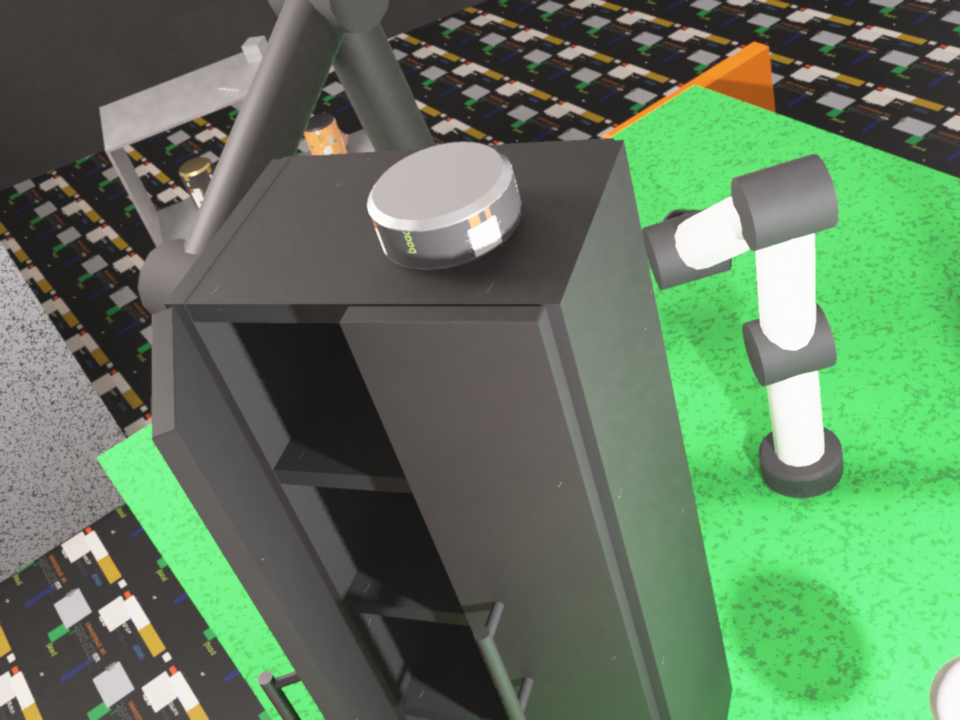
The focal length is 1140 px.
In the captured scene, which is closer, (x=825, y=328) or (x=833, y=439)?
(x=825, y=328)

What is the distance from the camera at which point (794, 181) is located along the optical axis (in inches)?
37.75

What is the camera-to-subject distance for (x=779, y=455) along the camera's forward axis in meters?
1.216

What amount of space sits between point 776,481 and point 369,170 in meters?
0.657

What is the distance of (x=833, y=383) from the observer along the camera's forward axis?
133.2cm

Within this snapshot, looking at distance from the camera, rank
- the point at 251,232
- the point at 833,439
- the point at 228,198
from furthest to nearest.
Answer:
the point at 833,439
the point at 228,198
the point at 251,232

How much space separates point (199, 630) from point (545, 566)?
1807 millimetres

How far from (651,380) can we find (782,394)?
422mm

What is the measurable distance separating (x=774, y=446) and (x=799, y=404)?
100mm

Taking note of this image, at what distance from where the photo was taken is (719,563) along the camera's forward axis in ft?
3.880

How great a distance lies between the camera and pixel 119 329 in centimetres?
331.4

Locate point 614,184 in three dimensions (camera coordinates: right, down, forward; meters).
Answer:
(0.080, -0.104, 0.678)

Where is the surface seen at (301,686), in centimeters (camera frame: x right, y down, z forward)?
(-18.7, 34.2, 120.0)

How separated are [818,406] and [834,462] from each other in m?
0.074

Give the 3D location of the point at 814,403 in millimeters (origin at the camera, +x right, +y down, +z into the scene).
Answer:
(338, 44, 1156)

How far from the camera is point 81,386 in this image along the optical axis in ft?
8.321

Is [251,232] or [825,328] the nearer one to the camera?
[251,232]

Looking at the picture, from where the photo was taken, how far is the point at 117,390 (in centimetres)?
308.8

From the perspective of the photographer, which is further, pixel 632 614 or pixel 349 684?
pixel 349 684

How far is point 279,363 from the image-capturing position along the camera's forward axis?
0.780 metres

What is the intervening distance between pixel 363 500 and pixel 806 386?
0.488 m

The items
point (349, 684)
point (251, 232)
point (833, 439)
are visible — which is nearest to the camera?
point (251, 232)

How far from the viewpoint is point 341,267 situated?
66.9cm
